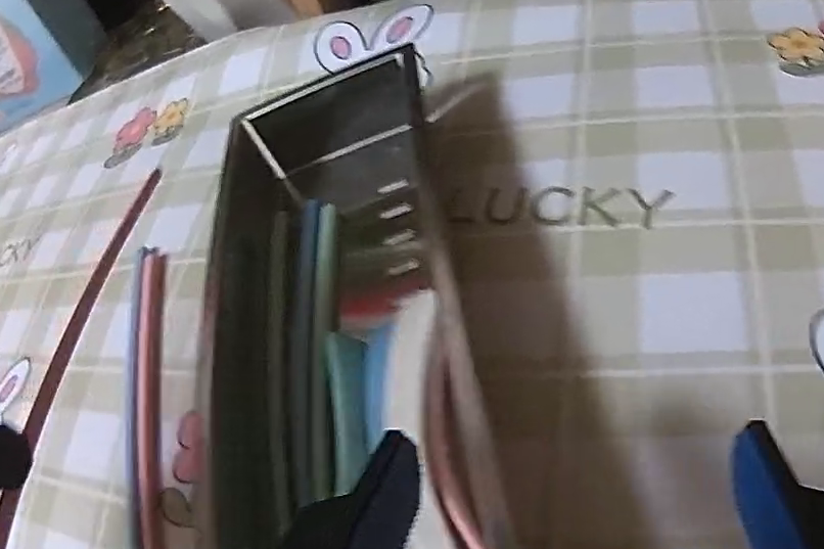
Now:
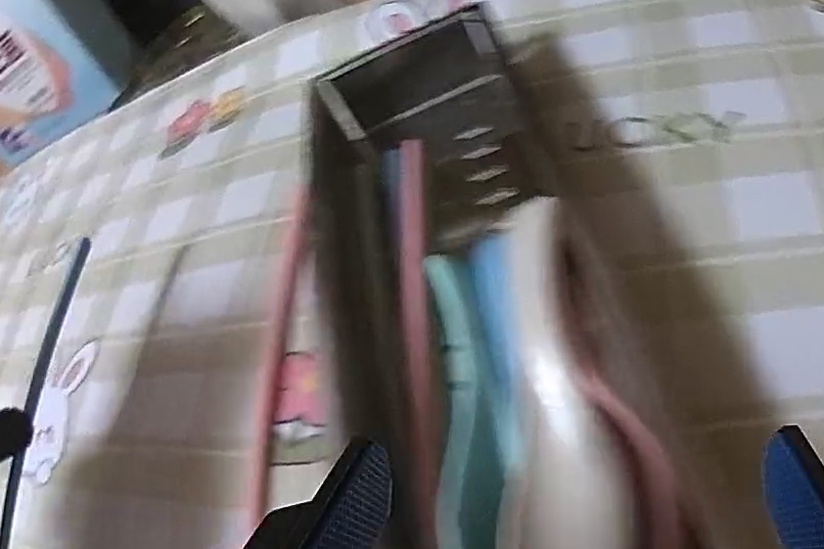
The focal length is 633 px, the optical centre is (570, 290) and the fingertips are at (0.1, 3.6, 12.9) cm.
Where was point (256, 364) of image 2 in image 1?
[162, 414]
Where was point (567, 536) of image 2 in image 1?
out of view
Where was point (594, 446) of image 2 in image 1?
out of view
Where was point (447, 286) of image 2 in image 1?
[337, 366]
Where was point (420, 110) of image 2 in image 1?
[348, 152]
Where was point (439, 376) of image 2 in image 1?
[324, 462]
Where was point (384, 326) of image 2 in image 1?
[278, 398]
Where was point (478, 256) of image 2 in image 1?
[372, 336]
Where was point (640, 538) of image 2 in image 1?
out of view
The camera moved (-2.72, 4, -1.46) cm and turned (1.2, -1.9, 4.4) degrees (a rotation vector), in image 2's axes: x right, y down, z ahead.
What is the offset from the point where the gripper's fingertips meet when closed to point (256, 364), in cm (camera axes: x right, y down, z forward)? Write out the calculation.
Match in image 1: (162, 414)
Lens distortion: too large to triangulate
Estimated depth: about 24.7 cm
Right of the camera: about -13.5 cm
Down from the camera: about 3.2 cm
From the fingertips = (right, down, depth) - fingertips = (-13.5, 3.2, 24.7) - (0.1, 3.6, 12.9) = (-13.6, -0.4, 11.8) cm
Would the fingertips close on that exact spot? no
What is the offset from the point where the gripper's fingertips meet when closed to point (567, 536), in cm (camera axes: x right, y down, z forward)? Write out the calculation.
Match in image 1: out of view, so can't triangulate
Estimated depth: about 15.2 cm
Right of the camera: about -0.1 cm
Down from the camera: about 6.2 cm
From the fingertips = (right, down, depth) - fingertips = (-0.1, 6.2, 15.2) - (0.1, 3.6, 12.9) = (-0.2, 2.6, 2.3) cm
Would the fingertips close on that exact spot? no
